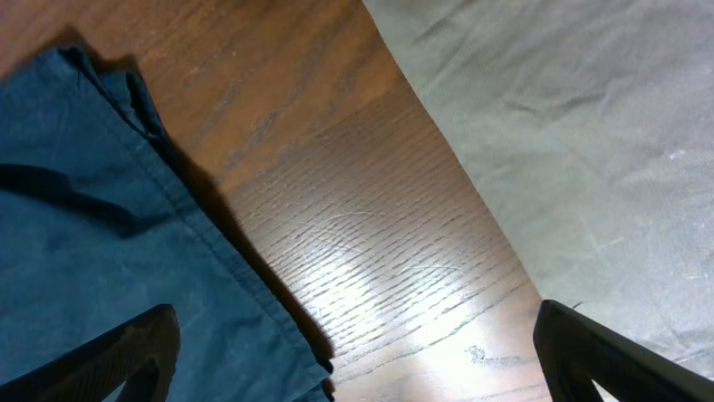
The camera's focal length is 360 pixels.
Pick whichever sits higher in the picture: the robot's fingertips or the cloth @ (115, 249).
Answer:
the cloth @ (115, 249)
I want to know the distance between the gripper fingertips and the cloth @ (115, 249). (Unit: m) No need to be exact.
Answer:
0.21 meters
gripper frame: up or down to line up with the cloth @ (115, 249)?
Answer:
down
